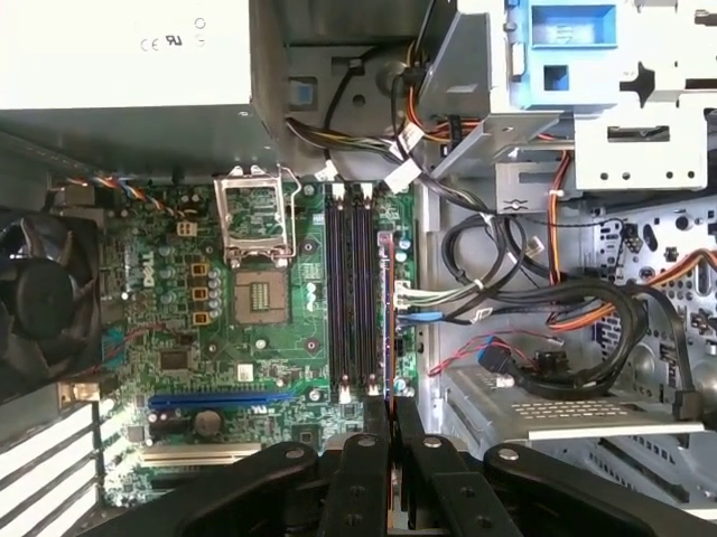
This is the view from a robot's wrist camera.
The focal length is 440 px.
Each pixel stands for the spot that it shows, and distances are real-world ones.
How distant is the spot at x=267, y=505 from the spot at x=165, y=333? 10.6 in.
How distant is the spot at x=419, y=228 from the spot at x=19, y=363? 10.4 in.
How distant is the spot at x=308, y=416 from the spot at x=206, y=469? 3.4 in.
